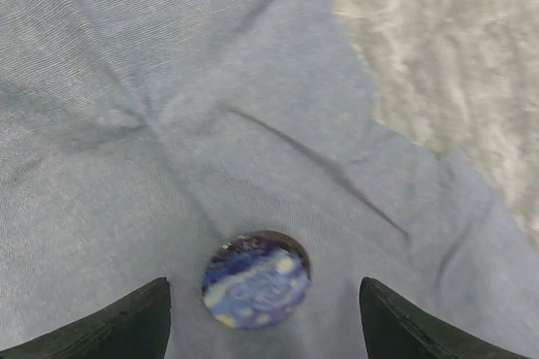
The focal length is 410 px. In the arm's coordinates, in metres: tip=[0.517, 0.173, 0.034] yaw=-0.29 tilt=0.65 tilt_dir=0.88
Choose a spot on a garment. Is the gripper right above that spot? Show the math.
Garment: at (127, 129)
Going straight down, the gripper lands at: (256, 274)
Error right in the picture ≈ -0.043 m
Error up in the picture ≈ 0.056 m
Picture right, in the arm's axes = (cos(yaw), sin(yaw)) = (cos(-0.29), sin(-0.29)) = (0.958, -0.286)
Picture up, in the arm's axes = (-sin(yaw), cos(yaw)) = (0.286, 0.958)
Move = error right × picture right + error up × picture up = -0.043 × (0.958, -0.286) + 0.056 × (0.286, 0.958) = (-0.025, 0.066) m
Goal = tip + move = (0.517, 0.173) + (-0.025, 0.066) = (0.492, 0.239) m
Distance to move = √((-0.025)² + 0.066²) = 0.071 m
Lined up (within 0.02 m)? 0.071 ≥ 0.02, so no
